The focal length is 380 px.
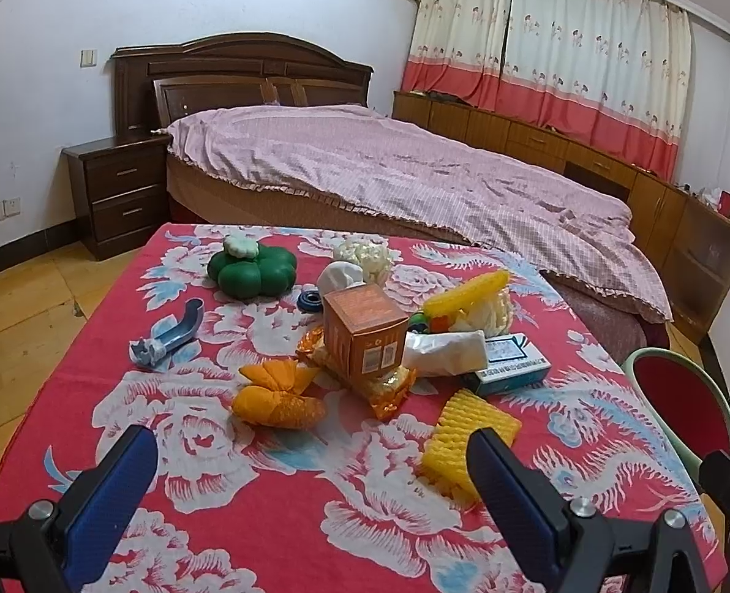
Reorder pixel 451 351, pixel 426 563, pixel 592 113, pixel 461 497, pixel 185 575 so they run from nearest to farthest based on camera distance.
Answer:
1. pixel 185 575
2. pixel 426 563
3. pixel 461 497
4. pixel 451 351
5. pixel 592 113

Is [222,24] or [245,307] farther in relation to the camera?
[222,24]

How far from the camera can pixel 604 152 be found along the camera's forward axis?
248.7 centimetres

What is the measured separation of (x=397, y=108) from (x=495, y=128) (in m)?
0.980

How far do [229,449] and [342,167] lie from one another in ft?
3.522

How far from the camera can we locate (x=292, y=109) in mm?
2010

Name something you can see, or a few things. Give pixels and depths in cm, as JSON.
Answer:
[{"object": "dark nightstand", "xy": [117, 186], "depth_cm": 133.0}]

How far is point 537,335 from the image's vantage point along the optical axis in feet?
1.290

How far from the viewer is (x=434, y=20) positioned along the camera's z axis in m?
2.917

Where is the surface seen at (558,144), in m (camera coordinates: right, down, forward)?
(1.614, -1.250, 2.626)

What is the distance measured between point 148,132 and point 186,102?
0.275m

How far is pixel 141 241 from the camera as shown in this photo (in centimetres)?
153.8

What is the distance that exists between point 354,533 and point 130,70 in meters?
2.071

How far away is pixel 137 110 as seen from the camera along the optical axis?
4.934 feet

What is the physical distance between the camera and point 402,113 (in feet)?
10.872

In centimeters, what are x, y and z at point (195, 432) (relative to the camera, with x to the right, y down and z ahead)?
(-11.1, 9.0, 22.0)

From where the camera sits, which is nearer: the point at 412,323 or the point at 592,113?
the point at 412,323

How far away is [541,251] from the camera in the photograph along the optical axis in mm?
830
